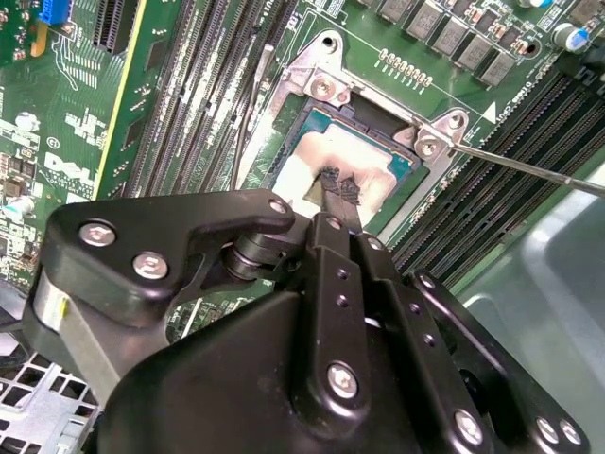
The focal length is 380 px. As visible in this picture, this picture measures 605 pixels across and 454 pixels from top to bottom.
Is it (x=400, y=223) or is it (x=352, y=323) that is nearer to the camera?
(x=352, y=323)

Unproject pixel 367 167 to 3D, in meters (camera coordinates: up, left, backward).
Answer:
(0.023, -0.026, -0.148)

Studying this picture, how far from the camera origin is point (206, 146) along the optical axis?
151 millimetres

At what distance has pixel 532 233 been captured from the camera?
168mm

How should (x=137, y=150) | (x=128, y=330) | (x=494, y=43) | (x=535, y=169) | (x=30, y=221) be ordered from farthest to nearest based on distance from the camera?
1. (x=30, y=221)
2. (x=137, y=150)
3. (x=494, y=43)
4. (x=535, y=169)
5. (x=128, y=330)

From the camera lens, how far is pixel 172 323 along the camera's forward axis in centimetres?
21.7

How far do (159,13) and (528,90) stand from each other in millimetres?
128

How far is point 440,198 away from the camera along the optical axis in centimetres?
16.1

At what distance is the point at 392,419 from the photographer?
68 mm

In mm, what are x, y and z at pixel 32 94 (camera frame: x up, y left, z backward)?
(51, 104, -144)

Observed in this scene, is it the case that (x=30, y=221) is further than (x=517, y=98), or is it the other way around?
(x=30, y=221)

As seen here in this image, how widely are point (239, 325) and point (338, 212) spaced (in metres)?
0.073

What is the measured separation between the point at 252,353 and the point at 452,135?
117 millimetres

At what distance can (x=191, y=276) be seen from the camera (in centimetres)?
9.7

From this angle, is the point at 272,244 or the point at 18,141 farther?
the point at 18,141

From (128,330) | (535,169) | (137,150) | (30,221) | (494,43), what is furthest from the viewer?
(30,221)

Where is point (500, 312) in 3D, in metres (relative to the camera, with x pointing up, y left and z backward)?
(-0.039, -0.090, -0.167)

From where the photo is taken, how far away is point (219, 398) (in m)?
0.057

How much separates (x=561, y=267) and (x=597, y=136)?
5.2cm

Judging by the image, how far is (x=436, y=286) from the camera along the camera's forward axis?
11.8 centimetres

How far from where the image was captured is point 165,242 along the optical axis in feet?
0.256

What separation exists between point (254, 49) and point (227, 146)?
3.8cm

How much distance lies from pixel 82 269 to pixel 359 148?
10.6 cm
